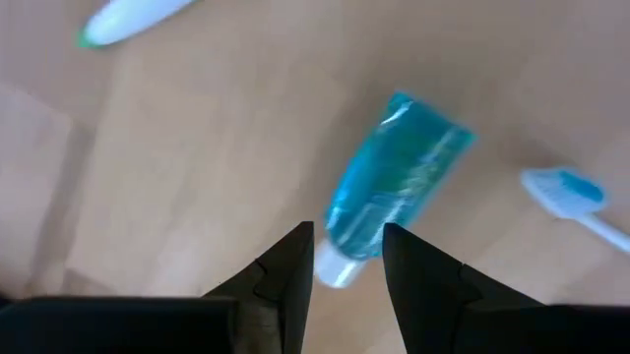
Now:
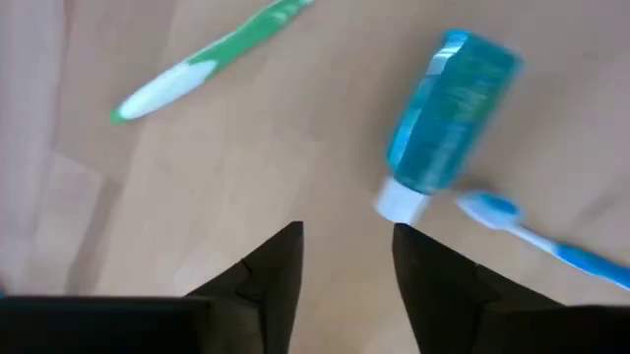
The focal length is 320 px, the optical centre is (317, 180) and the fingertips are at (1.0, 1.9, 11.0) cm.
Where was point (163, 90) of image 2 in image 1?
[143, 8]
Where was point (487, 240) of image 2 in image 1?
[547, 229]
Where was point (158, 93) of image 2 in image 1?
[137, 11]
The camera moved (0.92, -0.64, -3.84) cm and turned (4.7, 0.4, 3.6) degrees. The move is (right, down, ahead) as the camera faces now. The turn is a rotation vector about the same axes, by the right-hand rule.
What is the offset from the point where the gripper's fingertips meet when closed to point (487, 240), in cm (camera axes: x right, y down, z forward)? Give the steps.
In image 1: (547, 229)
Lens distortion: small
With the camera's turn undone = (547, 229) rotated by (-4.7, -0.4, -3.6) degrees = (550, 241)
Shift in x = 550 - 487 = 63 px
Pixels from centre = 550 - 317 = 233 px
Depth = (focal length * move right - pixels from centre * move ahead) / shift = (320 * 0.92 - 233 * (-3.84)) / 63 = (294.4 - (-894.72)) / 63 = 1189.12 / 63 = 18.9 cm
Right of the camera = (x - centre x) * depth / focal length = (487 - 317) * 18.9 / 320 = 10.0 cm
Down from the camera = (y - centre y) * depth / focal length = (240 - 180) * 18.9 / 320 = 3.5 cm
From the fingertips = (right, down, depth) - fingertips = (10.0, 3.5, 18.9) - (1.0, 1.9, 11.0) = (9.0, 1.6, 7.9) cm
Is that point where the fingertips would close? no
